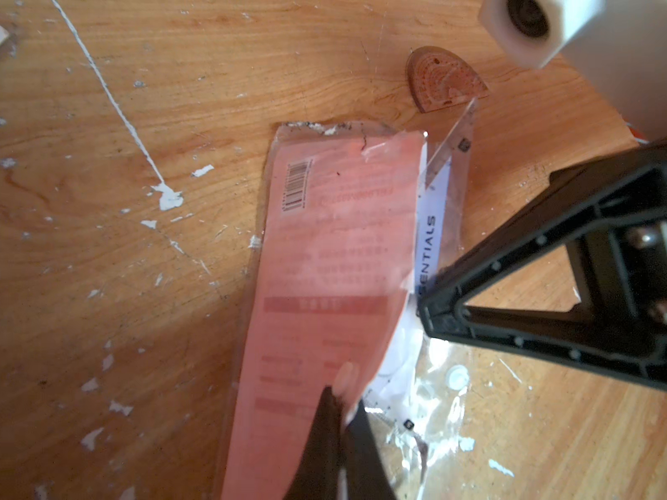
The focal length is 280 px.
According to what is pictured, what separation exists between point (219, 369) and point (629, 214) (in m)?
0.155

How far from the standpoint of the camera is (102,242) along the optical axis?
0.119 metres

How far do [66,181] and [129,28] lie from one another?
0.088m

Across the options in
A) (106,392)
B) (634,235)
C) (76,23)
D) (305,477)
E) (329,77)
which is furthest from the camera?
(329,77)

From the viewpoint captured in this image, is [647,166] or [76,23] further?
[76,23]

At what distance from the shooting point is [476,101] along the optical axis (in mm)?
248

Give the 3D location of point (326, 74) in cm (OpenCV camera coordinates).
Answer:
(-0.4, -11.3, 19.0)

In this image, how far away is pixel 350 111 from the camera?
0.622 ft

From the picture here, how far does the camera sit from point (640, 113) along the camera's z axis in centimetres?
9.2

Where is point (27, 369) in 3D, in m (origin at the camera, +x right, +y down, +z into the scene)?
(-0.108, 0.039, 0.102)

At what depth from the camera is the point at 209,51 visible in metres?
0.162

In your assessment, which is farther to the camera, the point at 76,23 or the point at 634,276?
the point at 76,23

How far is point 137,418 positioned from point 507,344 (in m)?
0.146

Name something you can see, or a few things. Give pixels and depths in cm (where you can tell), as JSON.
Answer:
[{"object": "small protractor", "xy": [445, 78], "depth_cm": 24.1}, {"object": "white card", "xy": [432, 242]}]

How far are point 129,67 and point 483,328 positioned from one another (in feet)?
0.670

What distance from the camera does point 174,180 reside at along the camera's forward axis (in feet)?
0.447

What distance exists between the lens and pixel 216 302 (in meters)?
0.129

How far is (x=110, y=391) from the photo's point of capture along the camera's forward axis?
0.355 feet
